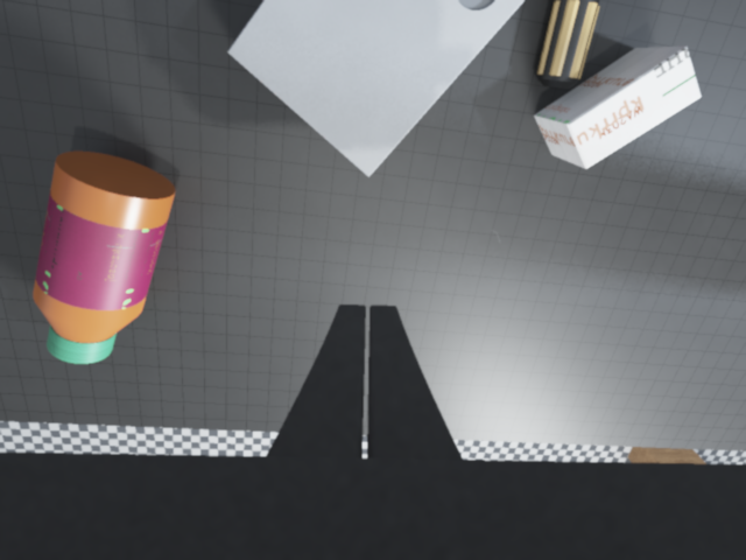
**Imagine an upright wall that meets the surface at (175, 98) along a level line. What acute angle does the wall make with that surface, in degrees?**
90 degrees.

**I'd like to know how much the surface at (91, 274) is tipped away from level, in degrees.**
13 degrees.

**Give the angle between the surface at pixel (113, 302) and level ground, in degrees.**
40 degrees.

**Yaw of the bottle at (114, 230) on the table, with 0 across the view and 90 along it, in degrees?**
66 degrees.

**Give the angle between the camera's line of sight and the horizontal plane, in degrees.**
64 degrees.

